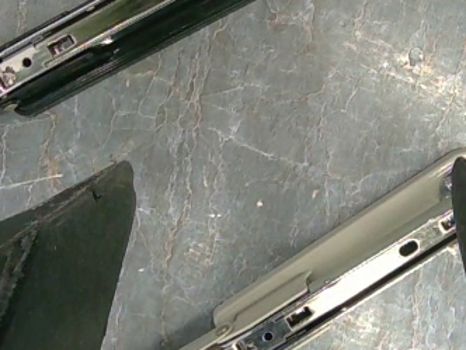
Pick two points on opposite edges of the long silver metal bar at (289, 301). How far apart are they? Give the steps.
Actual size ≈ 3.6 cm
Edge pixels: (271, 274), (314, 338)
Apparent size = √((314 - 271)² + (338 - 274)²) = 77 px
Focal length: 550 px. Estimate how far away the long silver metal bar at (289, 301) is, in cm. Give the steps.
Distance from the camera = focal length × actual size / apparent size = 550 × 3.6 / 77 = 25.7 cm
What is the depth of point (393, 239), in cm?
23.7
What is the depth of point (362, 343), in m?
0.264
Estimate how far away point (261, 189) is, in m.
0.260
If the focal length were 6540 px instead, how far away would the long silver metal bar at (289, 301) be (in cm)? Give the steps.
Distance from the camera = focal length × actual size / apparent size = 6540 × 3.6 / 77 = 305.8 cm
